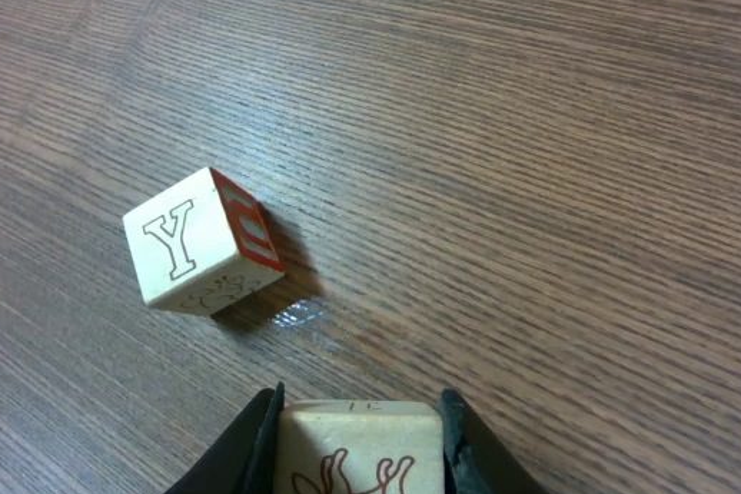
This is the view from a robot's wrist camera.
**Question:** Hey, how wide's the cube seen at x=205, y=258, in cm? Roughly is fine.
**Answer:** ~4 centimeters.

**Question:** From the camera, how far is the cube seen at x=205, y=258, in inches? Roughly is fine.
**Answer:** ~5 inches.

